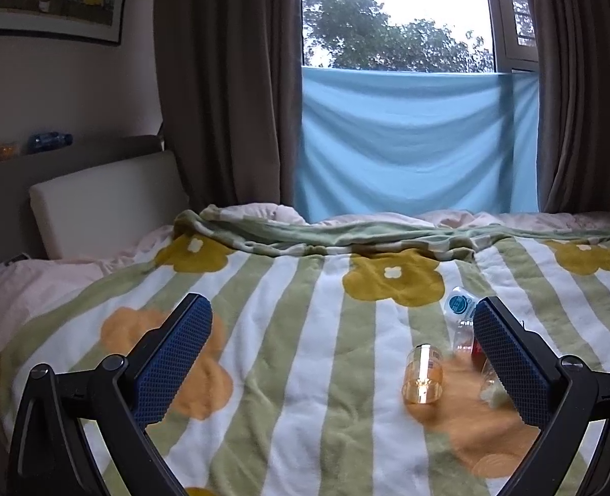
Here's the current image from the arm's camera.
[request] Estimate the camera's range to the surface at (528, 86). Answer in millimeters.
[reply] It's 926 mm away.
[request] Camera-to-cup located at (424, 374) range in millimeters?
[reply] Looks like 397 mm.
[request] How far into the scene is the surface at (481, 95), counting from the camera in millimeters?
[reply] Looks like 1003 mm.
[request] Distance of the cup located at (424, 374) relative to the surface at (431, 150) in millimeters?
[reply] The distance is about 995 mm.
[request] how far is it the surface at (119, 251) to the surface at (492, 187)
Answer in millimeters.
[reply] Roughly 1421 mm.
